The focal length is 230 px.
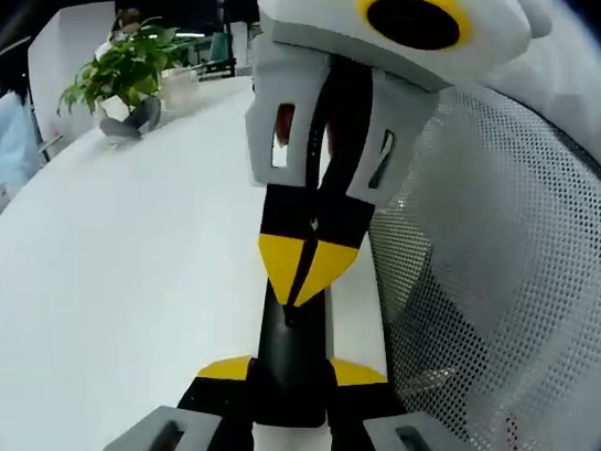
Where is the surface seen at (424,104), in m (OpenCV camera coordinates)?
(0.057, -0.057, 0.086)

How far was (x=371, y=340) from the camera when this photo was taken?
0.439ft

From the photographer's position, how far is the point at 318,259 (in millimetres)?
119

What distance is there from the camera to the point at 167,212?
0.23 metres

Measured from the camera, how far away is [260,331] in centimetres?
13.1

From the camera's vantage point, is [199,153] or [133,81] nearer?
[199,153]

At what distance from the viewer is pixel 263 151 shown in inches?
3.75

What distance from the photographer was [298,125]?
3.60 inches

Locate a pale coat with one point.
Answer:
(7, 136)

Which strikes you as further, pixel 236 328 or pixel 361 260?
pixel 361 260

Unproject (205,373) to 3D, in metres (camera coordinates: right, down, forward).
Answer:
(-0.040, 0.061, 0.077)

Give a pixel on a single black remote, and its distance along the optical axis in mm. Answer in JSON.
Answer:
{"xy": [288, 345], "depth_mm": 123}

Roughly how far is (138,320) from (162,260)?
0.193 ft

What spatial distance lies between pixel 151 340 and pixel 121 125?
0.48 meters

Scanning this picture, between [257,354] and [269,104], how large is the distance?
0.446ft

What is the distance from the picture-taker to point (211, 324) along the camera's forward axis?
0.14m

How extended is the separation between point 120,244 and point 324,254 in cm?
21.0

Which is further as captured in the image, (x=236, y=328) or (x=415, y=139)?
(x=236, y=328)

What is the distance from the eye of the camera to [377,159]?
0.10 metres
